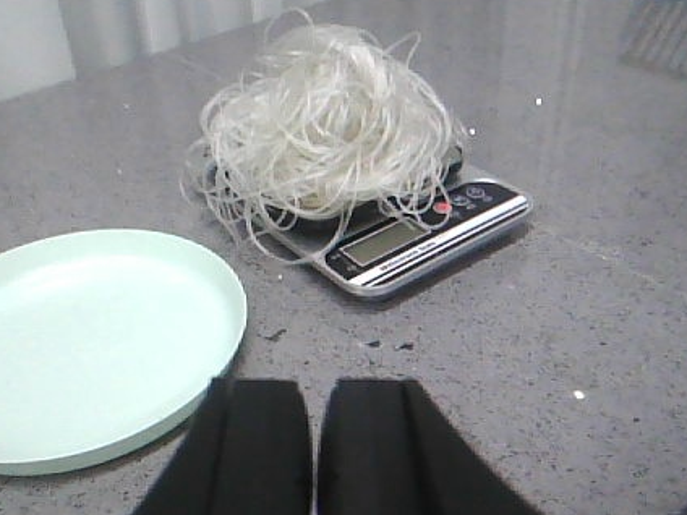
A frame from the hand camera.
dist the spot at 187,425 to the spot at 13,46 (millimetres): 504
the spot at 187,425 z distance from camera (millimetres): 381
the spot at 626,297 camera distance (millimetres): 453
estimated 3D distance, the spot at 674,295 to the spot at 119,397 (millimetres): 307
